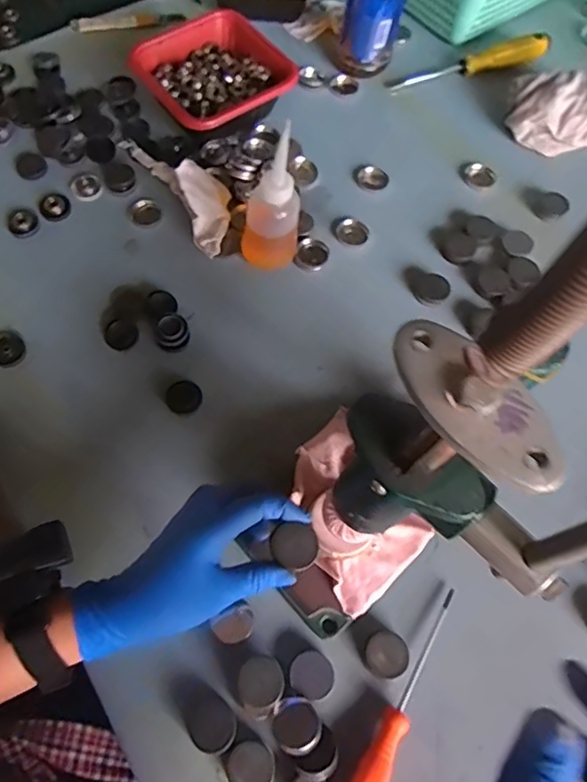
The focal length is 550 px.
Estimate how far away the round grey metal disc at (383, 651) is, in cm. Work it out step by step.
Endpoints: (386, 629), (386, 680)
Real size ≈ 3.8 cm
Apparent size = 680 − 629 = 51 px
Distance from the camera = focal length × real size ÷ apparent size = 550 × 3.8 ÷ 51 = 41.0 cm
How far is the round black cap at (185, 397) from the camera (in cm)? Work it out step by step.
Endpoints: (164, 397), (202, 397)
Real size ≈ 3.6 cm
Apparent size = 202 − 164 = 38 px
Distance from the camera = focal length × real size ÷ apparent size = 550 × 3.6 ÷ 38 = 52.1 cm
